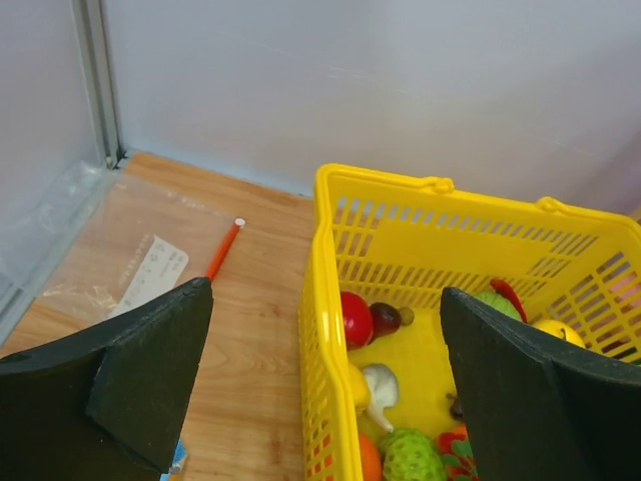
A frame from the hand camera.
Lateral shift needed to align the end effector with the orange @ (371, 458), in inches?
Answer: Right: 1.9 inches
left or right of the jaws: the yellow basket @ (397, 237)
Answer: Right
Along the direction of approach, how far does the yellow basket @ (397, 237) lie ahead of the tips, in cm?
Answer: 23.3 centimetres
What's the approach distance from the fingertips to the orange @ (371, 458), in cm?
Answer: 1.1 centimetres
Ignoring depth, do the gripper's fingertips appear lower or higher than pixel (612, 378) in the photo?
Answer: Higher
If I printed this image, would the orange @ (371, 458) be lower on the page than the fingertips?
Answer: Yes
